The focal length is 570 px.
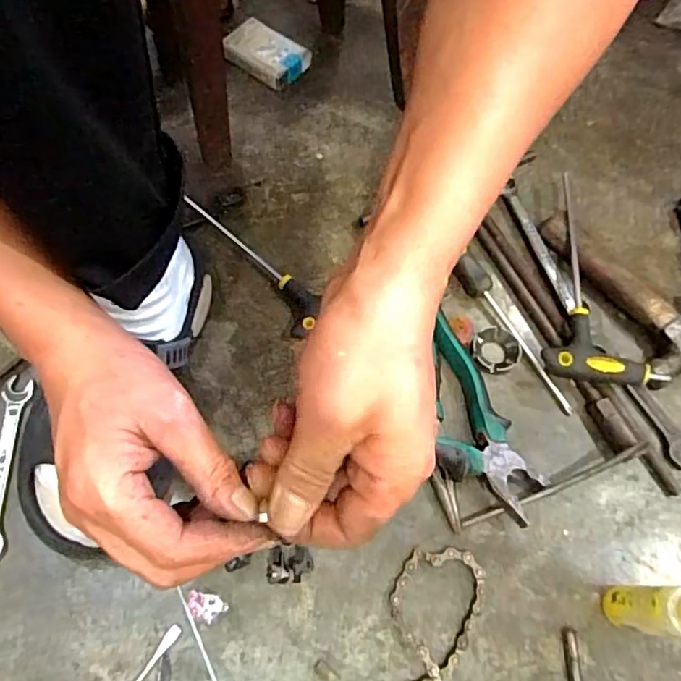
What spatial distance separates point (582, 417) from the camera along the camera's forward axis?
49.4cm

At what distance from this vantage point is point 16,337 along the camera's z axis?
0.277 meters

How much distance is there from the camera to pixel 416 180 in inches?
10.29

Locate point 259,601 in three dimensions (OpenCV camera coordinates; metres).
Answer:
(-0.061, 0.192, 0.420)

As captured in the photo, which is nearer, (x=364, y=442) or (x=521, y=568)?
(x=364, y=442)

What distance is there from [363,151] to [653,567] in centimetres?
44.8

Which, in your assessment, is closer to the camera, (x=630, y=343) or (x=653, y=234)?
(x=630, y=343)

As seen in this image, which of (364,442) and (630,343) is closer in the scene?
(364,442)

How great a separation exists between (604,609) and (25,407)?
1.559 ft

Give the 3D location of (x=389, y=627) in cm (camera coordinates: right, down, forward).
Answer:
(3.4, 20.7, 42.1)

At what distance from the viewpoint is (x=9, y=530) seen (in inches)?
16.58

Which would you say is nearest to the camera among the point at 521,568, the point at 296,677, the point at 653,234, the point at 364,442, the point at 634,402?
the point at 364,442

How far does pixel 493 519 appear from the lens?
18.05 inches

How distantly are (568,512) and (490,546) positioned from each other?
70 mm

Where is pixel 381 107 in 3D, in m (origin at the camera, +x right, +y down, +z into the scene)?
(0.041, -0.252, 0.628)

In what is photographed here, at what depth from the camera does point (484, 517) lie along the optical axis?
45.5 centimetres

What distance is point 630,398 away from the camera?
0.502 metres

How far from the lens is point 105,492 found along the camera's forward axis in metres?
0.234

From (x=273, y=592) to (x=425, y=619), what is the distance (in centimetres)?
11.2

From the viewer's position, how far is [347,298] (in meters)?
0.253

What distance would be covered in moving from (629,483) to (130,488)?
40.2cm

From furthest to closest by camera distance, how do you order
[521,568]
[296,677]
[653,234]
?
1. [653,234]
2. [521,568]
3. [296,677]

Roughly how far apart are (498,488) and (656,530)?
13.2 centimetres
